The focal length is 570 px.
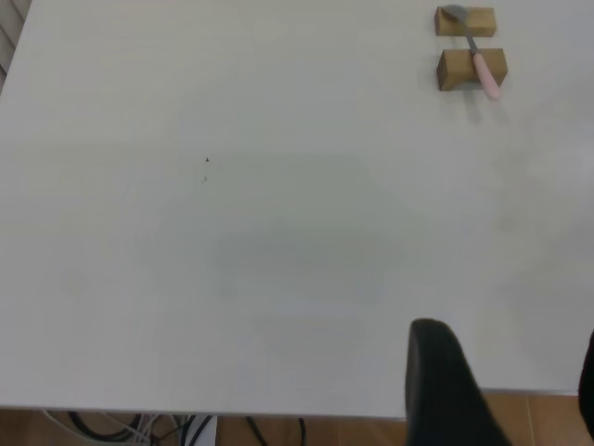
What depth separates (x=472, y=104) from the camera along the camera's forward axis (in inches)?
22.75

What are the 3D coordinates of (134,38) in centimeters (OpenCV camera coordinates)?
(-18.1, -20.5, 61.3)

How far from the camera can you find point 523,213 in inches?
20.64

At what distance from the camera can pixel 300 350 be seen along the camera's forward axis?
468 mm

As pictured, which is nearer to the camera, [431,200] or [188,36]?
[431,200]

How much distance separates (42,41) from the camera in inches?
24.04

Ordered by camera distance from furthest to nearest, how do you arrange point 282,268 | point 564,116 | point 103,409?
1. point 564,116
2. point 282,268
3. point 103,409

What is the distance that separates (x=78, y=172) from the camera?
1.775 ft

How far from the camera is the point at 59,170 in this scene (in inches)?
21.33

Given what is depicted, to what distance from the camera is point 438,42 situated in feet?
2.013

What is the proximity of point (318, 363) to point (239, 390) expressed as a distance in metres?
0.067

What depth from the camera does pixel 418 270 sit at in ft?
1.637

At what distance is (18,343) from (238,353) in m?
0.181

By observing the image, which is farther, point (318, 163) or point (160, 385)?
point (318, 163)

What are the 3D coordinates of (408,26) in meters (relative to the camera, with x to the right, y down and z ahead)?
(0.115, -0.221, 0.623)

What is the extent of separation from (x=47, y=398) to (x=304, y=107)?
13.76 inches

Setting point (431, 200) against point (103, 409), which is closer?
point (103, 409)

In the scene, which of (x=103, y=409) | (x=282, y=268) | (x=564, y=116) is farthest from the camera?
(x=564, y=116)

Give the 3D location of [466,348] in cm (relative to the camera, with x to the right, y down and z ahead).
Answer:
(13.4, 9.8, 47.0)

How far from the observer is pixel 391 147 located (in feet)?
1.822

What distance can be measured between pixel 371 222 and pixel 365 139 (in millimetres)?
91

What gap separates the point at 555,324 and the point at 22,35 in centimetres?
60.1

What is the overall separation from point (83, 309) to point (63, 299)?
21 mm
